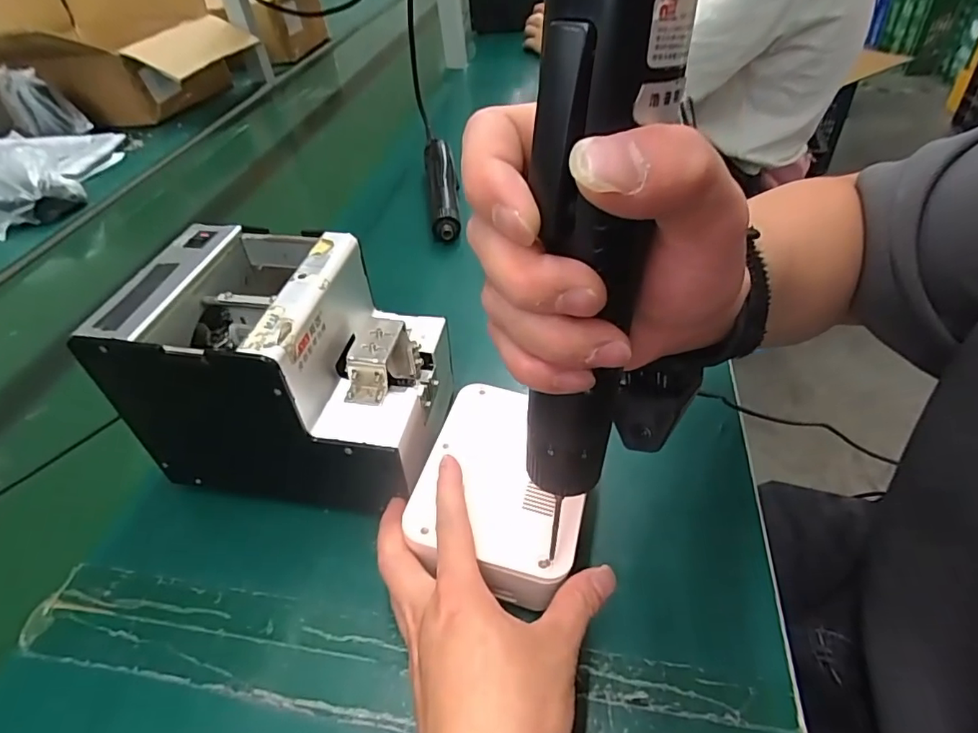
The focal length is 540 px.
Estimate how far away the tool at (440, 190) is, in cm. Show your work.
Edges: (438, 138), (447, 243)
Physical span parallel to the image plane ≈ 13.3 cm
Span in pixels = sqrt((447 - 438)^2 + (243 - 138)^2) = 105 px
Depth = focal length * physical span / span in pixels = 540 * 13.3 / 105 = 68.4 cm
